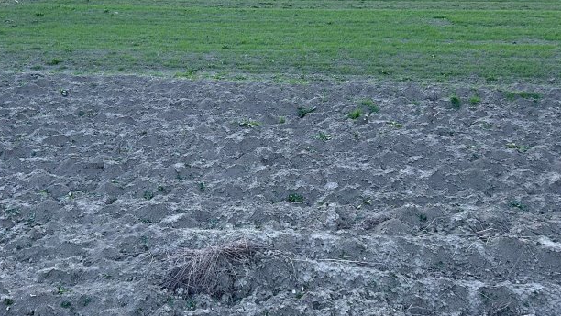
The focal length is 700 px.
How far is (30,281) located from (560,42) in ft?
40.0

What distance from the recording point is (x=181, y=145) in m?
9.48

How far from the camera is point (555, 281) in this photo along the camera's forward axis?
21.2ft

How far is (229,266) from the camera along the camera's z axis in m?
6.55

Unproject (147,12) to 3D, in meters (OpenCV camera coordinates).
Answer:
(-3.60, -3.93, 18.88)

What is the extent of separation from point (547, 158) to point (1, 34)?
41.6 feet

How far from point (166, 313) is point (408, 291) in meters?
2.17

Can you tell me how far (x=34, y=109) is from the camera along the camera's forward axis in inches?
427

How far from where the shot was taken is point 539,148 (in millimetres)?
9093

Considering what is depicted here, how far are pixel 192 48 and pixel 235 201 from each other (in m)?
7.52

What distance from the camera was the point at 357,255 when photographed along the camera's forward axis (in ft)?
22.4

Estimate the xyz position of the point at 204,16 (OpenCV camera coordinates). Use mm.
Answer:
(-1980, -3719, 18342)

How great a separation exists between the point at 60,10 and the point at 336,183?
13.2 m

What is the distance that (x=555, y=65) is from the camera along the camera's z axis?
12.9m

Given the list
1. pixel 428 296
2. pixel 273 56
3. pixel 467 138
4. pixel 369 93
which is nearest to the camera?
pixel 428 296

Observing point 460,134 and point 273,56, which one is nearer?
point 460,134

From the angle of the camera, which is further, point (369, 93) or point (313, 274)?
point (369, 93)

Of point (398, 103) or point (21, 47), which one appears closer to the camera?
point (398, 103)

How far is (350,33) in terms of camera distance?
52.2 feet

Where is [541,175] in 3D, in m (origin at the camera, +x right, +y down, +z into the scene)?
(3.14, 0.21, 8.43)

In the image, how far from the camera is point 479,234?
7.18 metres

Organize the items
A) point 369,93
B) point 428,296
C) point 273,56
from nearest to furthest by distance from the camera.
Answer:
point 428,296 → point 369,93 → point 273,56

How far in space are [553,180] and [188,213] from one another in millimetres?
4262
